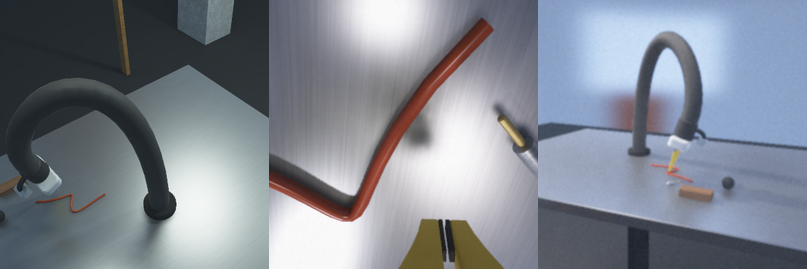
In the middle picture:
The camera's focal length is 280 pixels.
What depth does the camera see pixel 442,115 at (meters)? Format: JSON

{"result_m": 0.115}

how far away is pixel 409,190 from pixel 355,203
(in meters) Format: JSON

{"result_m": 0.026}

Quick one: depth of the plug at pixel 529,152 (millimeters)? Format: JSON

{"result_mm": 113}

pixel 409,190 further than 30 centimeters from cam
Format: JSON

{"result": false}

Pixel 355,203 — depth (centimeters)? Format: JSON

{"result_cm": 13.1}

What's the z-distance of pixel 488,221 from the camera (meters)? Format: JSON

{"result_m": 0.146}

